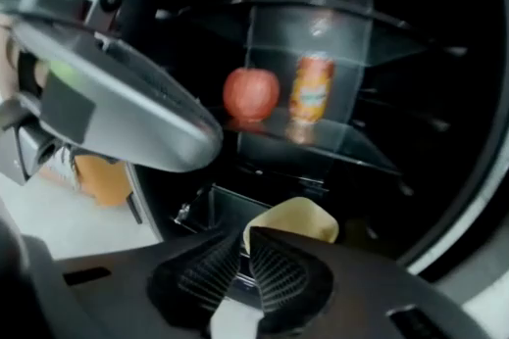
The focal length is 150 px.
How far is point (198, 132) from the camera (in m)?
0.07
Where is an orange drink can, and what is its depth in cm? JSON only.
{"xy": [310, 87], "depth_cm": 19.8}
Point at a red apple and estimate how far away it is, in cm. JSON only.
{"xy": [251, 95], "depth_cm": 17.3}
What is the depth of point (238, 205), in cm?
33.2
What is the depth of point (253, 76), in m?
0.17
